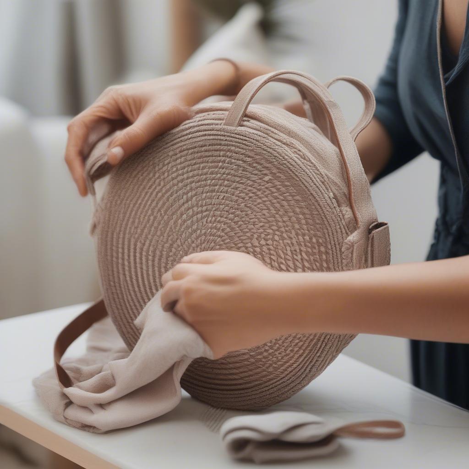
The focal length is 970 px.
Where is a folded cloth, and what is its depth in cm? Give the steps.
Position in the image: (124, 373)
Edge pixels: (52, 413), (197, 334)
Span in pixels = √((197 − 52)² + (413 − 334)²) = 165 px
Physical span ≈ 15.2 cm
Depth = focal length × physical span ÷ span in pixels = 970 × 15.2 ÷ 165 = 89.4 cm
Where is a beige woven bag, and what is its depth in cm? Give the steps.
Position in the image: (238, 211)
Edge pixels: (69, 384), (351, 77)
Span in pixels = √((351 − 69)² + (384 − 77)²) = 417 px
Physical span ≈ 38.4 cm
Depth = focal length × physical span ÷ span in pixels = 970 × 38.4 ÷ 417 = 89.3 cm
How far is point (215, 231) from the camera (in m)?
0.885
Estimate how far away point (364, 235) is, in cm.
86.2
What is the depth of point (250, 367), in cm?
90.0
